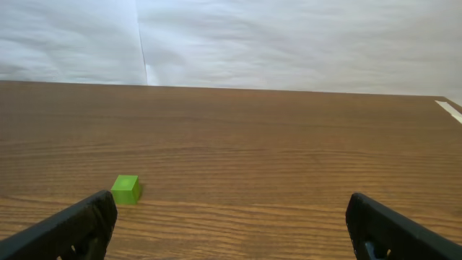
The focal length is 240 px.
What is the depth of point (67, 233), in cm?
7.2
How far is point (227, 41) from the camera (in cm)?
56.7
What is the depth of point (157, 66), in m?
0.607
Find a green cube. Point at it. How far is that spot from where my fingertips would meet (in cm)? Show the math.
Where the fingertips would meet: pixel (230, 205), depth: about 9.9 cm
Green cube: pixel (125, 188), depth: about 29.7 cm
Ahead = object depth - fingertip depth = 29.7 - 9.9 = 19.8 cm
Right of the fingertips: about -13.1 cm
Down from the fingertips: about 4.0 cm
Straight-line distance = sqrt(ahead^2 + right^2 + down^2) = sqrt(19.8^2 + (-13.1)^2 + 4.0^2) = 24.1 cm
